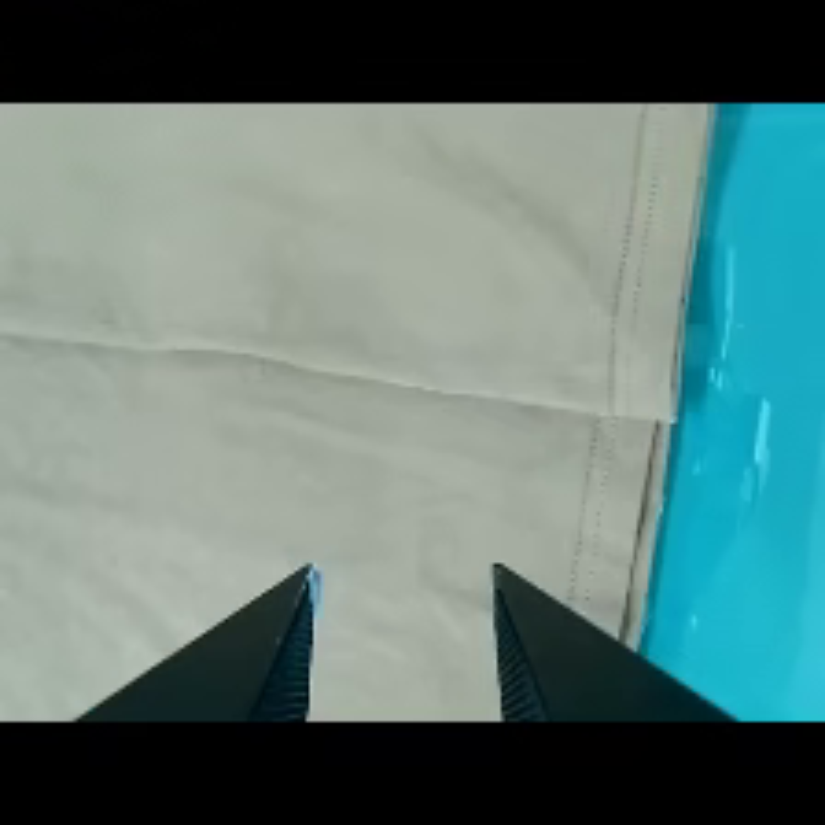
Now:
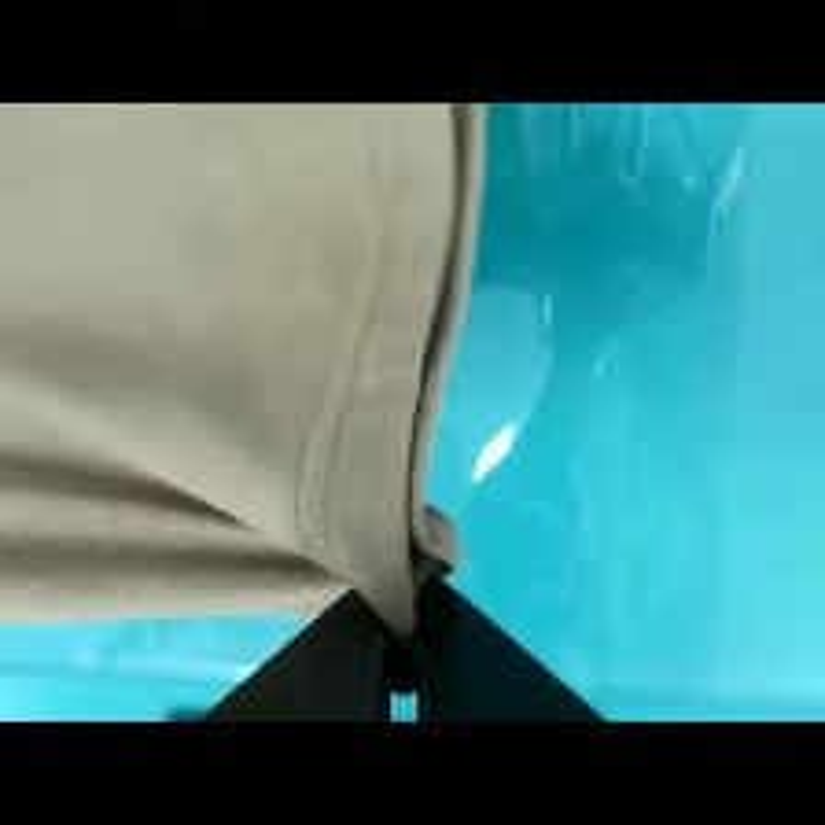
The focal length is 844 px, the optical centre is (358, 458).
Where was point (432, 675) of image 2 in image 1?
on the gripper
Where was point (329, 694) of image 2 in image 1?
on the gripper
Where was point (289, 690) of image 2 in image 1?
on the gripper
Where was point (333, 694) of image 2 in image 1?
on the gripper
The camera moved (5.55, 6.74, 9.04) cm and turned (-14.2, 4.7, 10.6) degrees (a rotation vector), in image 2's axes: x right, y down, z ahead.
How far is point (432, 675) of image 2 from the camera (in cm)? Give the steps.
Match in image 1: it moves with the camera, so can't triangulate
Depth: about 12.0 cm
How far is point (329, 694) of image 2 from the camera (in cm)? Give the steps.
Match in image 1: it moves with the camera, so can't triangulate
Depth: about 11.2 cm
